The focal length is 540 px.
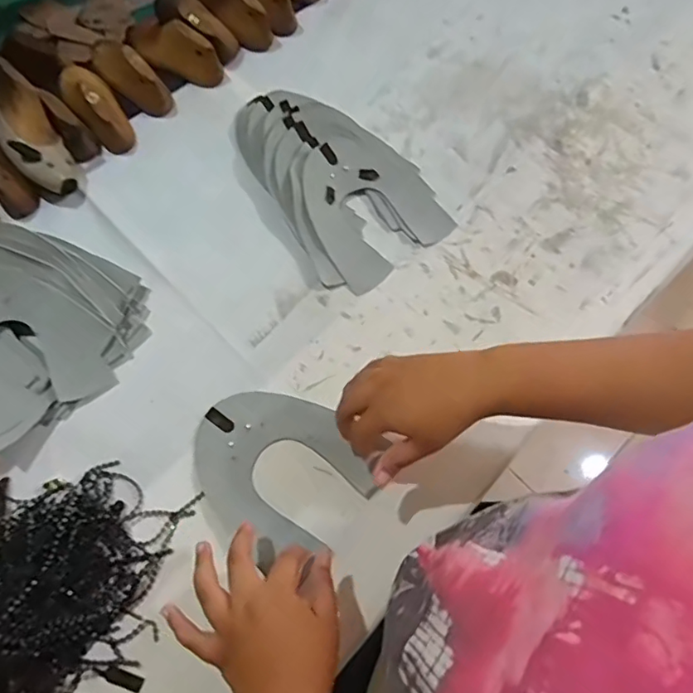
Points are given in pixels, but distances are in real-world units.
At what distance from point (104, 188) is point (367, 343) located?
1.142ft

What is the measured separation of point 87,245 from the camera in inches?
22.80

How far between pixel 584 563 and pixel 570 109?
2.058 feet

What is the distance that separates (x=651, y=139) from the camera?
0.662 m

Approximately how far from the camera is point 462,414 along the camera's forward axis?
393 mm

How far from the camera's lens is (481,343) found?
54.0 centimetres

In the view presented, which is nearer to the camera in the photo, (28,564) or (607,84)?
(28,564)

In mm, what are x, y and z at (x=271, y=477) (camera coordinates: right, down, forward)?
(-68, 118, 486)

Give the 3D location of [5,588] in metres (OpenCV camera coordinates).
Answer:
(-0.274, 0.194, 0.429)

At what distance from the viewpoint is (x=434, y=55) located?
70.3 centimetres

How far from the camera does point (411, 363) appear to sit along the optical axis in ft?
1.380

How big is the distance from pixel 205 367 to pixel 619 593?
0.421m

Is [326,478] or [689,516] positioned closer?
[689,516]

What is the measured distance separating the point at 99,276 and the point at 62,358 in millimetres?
86

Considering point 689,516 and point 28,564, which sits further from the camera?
point 28,564

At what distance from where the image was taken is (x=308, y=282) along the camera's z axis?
0.567 m

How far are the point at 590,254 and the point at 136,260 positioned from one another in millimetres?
490

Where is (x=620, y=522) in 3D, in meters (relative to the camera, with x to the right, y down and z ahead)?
(0.103, 0.066, 0.205)

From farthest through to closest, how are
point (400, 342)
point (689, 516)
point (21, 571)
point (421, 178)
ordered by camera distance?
point (421, 178) → point (400, 342) → point (21, 571) → point (689, 516)

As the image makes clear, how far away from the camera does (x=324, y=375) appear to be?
0.533m

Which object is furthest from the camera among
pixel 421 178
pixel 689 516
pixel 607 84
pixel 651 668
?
pixel 607 84

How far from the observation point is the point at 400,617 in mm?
337

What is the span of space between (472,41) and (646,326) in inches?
38.43
